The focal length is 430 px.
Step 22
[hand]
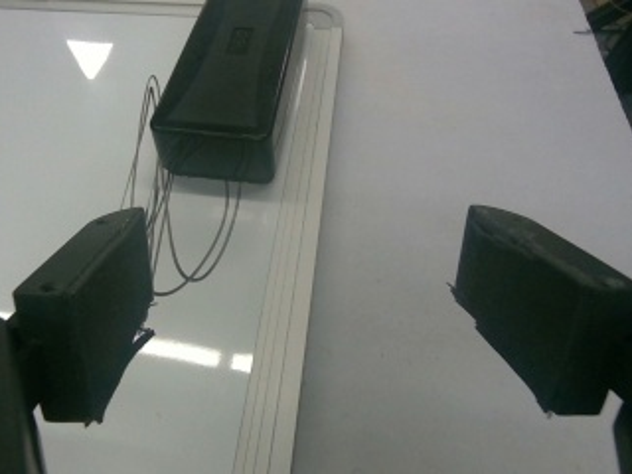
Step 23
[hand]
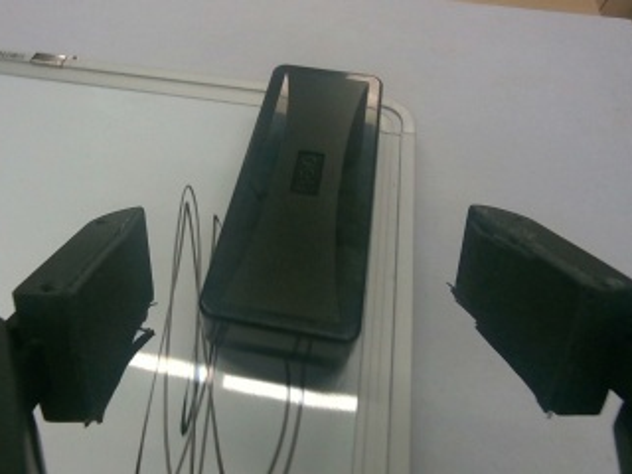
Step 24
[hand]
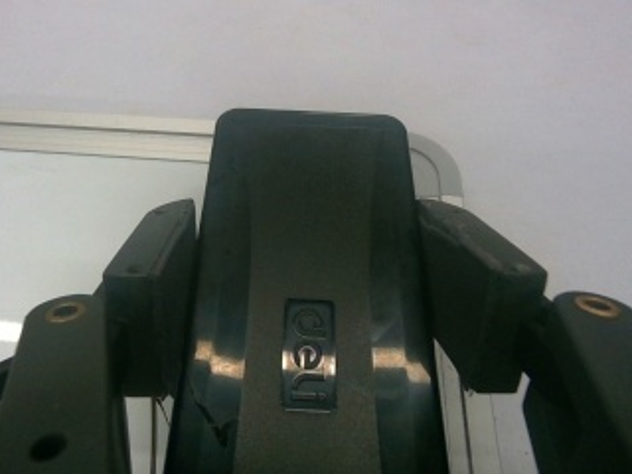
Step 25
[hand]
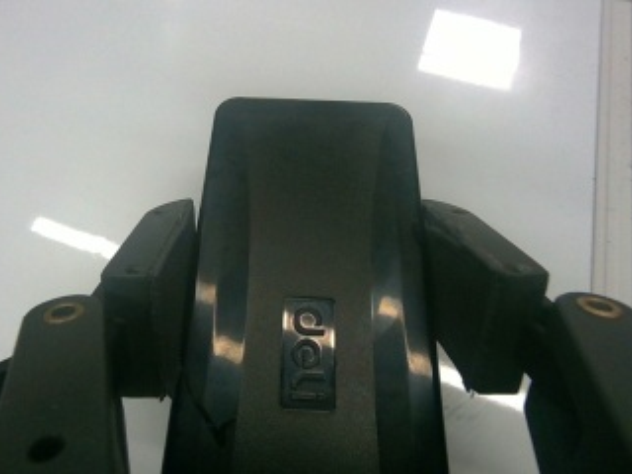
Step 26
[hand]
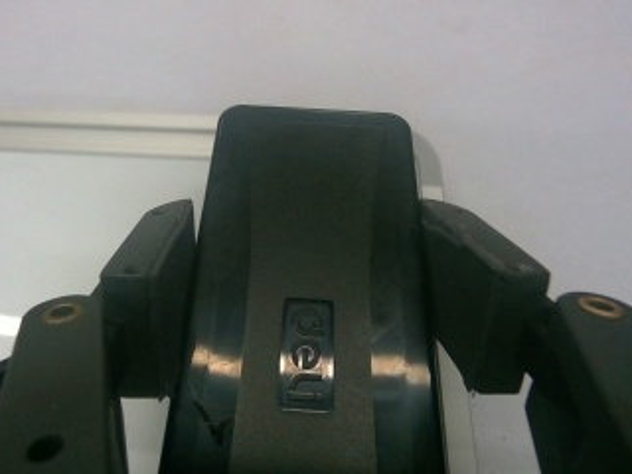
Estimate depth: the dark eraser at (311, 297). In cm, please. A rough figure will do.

8

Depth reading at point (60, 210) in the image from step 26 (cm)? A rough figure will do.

13

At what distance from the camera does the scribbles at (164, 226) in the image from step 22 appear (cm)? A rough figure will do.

18

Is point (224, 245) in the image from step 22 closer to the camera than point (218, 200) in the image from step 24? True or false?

False.

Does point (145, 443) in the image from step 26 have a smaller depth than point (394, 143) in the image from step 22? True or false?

True.

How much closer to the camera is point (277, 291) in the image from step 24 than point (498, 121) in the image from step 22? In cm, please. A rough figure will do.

14

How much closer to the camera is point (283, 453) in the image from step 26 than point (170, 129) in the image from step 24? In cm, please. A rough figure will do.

7

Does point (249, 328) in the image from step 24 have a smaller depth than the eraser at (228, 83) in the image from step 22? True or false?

True.

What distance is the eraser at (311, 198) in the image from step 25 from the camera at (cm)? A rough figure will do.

9

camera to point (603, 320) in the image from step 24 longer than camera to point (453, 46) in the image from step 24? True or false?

False.

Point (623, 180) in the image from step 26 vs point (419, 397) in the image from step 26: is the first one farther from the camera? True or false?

True.

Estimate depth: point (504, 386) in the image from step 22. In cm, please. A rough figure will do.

15

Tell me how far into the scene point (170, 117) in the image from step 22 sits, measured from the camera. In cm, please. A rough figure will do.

17

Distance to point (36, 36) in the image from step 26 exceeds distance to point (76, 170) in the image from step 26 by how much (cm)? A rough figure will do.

4

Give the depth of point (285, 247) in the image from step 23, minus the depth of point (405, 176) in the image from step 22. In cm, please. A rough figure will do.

-6

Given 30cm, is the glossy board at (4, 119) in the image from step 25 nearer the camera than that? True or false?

True.

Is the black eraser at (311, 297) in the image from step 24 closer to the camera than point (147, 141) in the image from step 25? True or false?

True.

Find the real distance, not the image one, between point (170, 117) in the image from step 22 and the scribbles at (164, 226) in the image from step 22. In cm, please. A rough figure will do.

4

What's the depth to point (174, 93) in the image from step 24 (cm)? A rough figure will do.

16

